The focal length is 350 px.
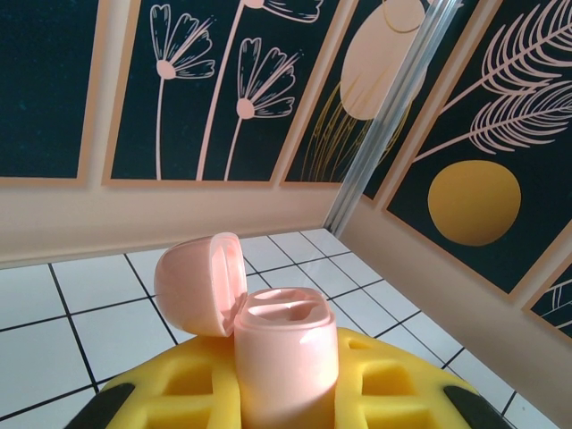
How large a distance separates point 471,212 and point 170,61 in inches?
24.62

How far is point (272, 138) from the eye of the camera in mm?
655

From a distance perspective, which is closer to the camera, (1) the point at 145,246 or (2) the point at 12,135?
(2) the point at 12,135

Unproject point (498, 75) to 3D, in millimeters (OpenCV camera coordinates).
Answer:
(411, -271, 672)

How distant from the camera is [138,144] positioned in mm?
498

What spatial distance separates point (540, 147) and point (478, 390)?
438 mm

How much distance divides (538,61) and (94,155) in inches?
29.59

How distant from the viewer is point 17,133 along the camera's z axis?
0.40 metres

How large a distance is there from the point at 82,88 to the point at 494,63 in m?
0.71

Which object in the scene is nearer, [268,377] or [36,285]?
[268,377]

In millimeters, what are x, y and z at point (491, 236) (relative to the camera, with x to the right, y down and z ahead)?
(411, 40, 697)

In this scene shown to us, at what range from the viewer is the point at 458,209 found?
73.8 cm

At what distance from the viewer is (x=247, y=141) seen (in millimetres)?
621

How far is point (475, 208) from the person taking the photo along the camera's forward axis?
28.18 inches

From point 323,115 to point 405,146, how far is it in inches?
9.09

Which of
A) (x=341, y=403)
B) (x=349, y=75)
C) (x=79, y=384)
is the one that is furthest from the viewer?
(x=349, y=75)

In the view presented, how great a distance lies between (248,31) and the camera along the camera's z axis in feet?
1.66

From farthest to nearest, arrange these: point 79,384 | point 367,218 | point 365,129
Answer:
point 367,218 → point 365,129 → point 79,384

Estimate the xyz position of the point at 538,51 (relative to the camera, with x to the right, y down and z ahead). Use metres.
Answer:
(0.454, -0.295, 0.625)

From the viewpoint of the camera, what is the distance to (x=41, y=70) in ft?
1.25

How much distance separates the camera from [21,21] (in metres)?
0.35

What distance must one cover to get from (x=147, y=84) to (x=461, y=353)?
27.06 inches

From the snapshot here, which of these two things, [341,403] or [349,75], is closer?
[341,403]
